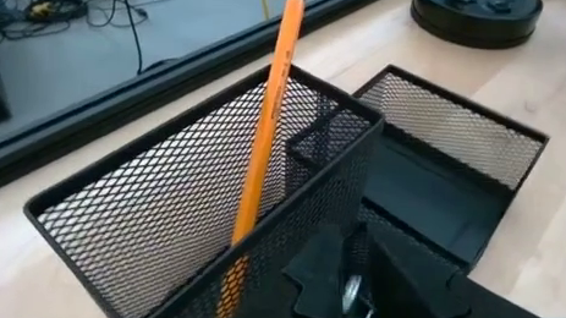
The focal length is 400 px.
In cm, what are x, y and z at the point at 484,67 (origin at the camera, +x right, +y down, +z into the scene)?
(18.2, -8.2, 34.5)

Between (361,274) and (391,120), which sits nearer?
(361,274)

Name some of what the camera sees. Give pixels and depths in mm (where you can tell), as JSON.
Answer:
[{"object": "organizer", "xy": [323, 175]}, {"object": "leaning orange pencil", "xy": [265, 114], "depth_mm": 159}]

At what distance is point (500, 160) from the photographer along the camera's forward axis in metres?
0.226

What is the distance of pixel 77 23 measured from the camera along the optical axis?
2.201 metres

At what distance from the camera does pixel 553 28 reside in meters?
0.399

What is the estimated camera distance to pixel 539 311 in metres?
0.188

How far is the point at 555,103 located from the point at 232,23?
6.793 ft

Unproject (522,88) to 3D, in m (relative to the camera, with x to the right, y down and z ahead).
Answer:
(0.205, -0.060, 0.323)

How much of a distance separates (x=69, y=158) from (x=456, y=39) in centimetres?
34.3

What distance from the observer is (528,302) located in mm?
192

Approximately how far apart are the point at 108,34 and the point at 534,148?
7.424 ft

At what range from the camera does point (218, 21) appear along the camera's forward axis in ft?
7.276

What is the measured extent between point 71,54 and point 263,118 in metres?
2.140

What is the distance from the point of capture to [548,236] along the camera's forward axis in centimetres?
21.9

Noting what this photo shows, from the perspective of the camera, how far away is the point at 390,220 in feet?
0.745

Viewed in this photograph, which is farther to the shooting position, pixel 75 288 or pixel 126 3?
pixel 126 3

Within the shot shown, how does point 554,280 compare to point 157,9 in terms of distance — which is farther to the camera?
point 157,9
